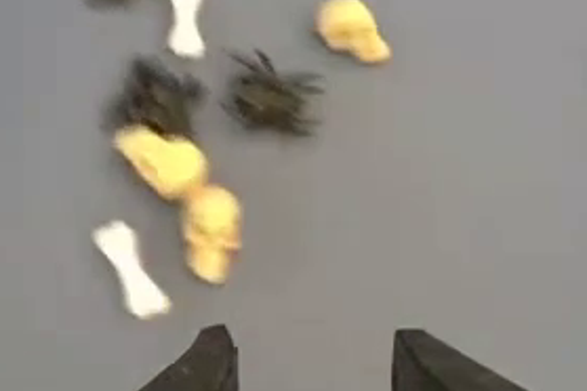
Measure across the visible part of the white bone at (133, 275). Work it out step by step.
Actual size ~ 2.6 cm
Edge pixels: (108, 226), (153, 313)
Apparent size = sqrt((153 - 108)**2 + (313 - 226)**2) = 98 px
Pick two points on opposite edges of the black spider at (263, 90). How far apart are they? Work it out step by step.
Actual size ~ 2.3 cm
Edge pixels: (230, 86), (305, 97)
Apparent size = sqrt((305 - 230)**2 + (97 - 86)**2) = 76 px
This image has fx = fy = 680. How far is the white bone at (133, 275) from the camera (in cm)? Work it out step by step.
Depth = focal length * actual size / apparent size = 680 * 2.6 / 98 = 18.0 cm
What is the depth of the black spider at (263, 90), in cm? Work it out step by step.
Depth = focal length * actual size / apparent size = 680 * 2.3 / 76 = 20.6 cm
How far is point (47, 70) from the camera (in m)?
0.195
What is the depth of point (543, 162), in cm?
23.0
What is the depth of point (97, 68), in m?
0.200
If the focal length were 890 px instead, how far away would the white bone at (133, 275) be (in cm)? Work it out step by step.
Depth = focal length * actual size / apparent size = 890 * 2.6 / 98 = 23.6 cm
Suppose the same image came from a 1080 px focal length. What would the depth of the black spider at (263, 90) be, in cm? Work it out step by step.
Depth = focal length * actual size / apparent size = 1080 * 2.3 / 76 = 32.7 cm
